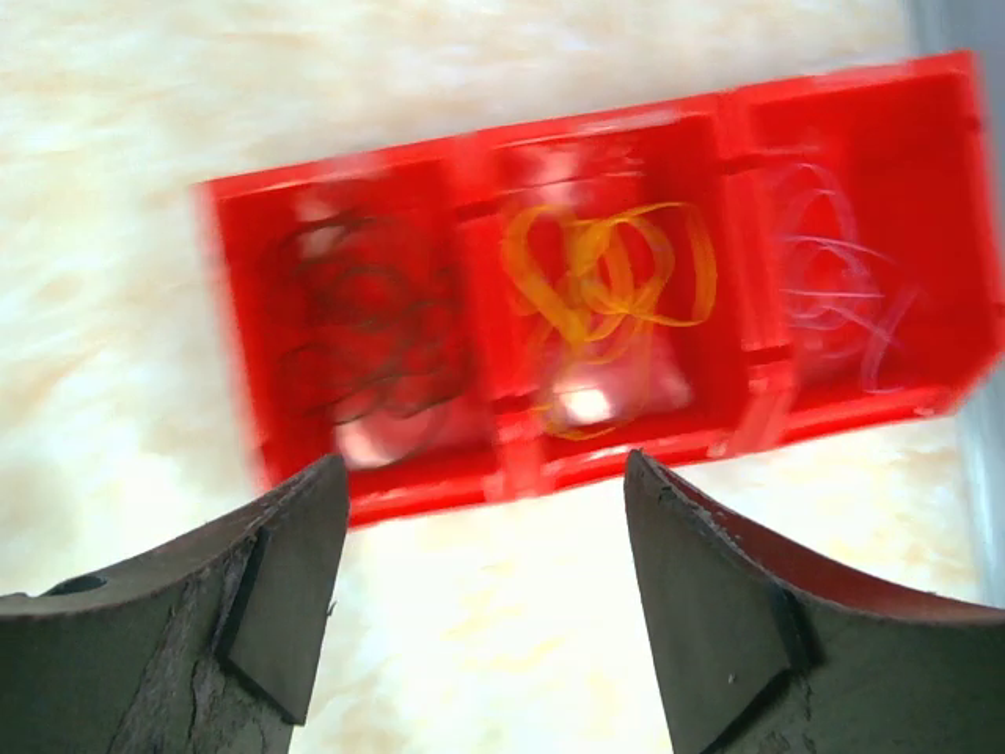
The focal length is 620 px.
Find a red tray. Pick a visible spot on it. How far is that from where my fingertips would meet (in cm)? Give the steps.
Where the fingertips would meet: pixel (486, 466), depth ≈ 14.9 cm
Red tray: pixel (839, 189), depth ≈ 35.4 cm
Forward = object depth − fingertip depth = 35.4 − 14.9 = 20.5 cm
Right of the fingertips ≈ 19.9 cm
Down from the fingertips ≈ -13.2 cm
Straight-line distance = √(forward² + right² + down²) = √(20.5² + 19.9² + (-13.2)²) = 31.5 cm
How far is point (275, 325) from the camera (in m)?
0.31
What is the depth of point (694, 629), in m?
0.10
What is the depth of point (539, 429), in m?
0.28
